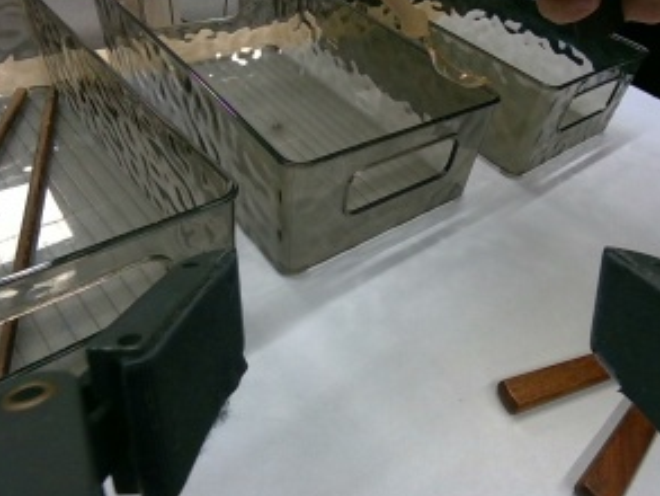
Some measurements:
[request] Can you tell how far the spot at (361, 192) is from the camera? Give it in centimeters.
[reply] Depth: 33 cm.
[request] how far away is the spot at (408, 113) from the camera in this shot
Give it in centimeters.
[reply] That's 36 cm.
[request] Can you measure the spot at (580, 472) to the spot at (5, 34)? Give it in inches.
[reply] That's roughly 17 in.
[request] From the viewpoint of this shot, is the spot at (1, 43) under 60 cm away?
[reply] yes
